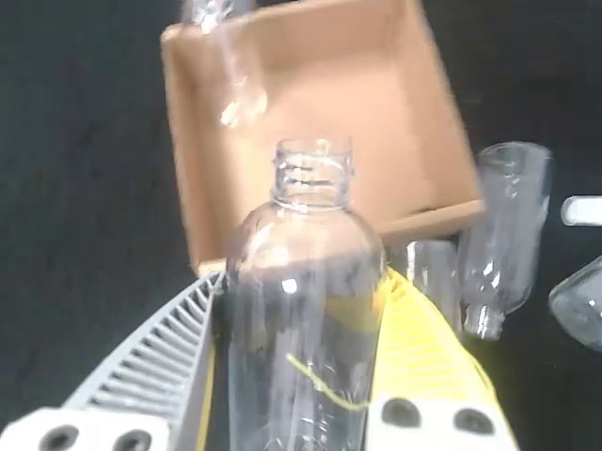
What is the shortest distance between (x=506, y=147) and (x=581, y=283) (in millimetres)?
98

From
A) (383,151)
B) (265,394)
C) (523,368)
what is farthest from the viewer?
(383,151)

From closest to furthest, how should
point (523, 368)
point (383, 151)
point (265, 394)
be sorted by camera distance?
point (265, 394) < point (523, 368) < point (383, 151)

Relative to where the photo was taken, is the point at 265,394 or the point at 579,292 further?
the point at 579,292

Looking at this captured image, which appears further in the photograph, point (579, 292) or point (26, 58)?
point (26, 58)

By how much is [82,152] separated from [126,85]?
6.2 cm

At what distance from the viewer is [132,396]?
8.2 cm

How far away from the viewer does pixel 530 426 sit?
0.798ft

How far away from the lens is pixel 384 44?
31.8 cm

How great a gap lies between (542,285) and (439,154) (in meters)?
0.103

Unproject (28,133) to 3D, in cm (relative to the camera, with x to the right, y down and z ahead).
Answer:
(-19.6, -6.4, 32.2)

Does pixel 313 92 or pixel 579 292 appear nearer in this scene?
pixel 579 292

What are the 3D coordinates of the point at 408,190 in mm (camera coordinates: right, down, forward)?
(81, -20, 292)

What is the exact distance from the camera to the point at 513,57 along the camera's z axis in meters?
0.325

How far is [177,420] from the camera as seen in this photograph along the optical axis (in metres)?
0.078

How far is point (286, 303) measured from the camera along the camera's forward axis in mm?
101

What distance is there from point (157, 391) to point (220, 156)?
9.32 inches

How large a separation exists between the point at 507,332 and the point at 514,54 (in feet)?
0.680

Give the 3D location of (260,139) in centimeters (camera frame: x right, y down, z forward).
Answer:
(-2.2, -5.8, 30.9)

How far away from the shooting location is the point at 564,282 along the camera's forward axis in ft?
0.875

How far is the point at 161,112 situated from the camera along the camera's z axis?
1.052 feet

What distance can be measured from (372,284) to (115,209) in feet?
0.777

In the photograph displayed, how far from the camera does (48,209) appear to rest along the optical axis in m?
0.299
